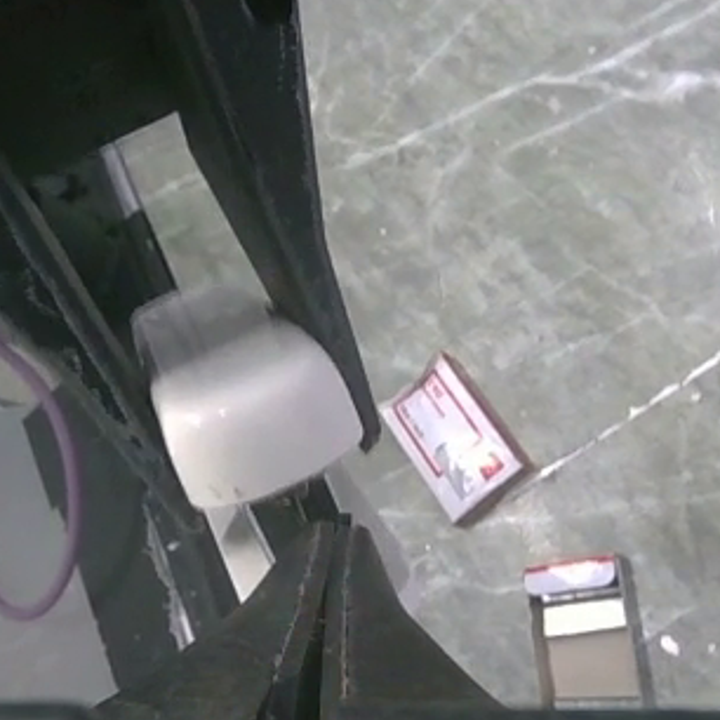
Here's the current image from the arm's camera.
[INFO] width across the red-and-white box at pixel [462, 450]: 4 centimeters
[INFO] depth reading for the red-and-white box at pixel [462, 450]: 40 centimeters
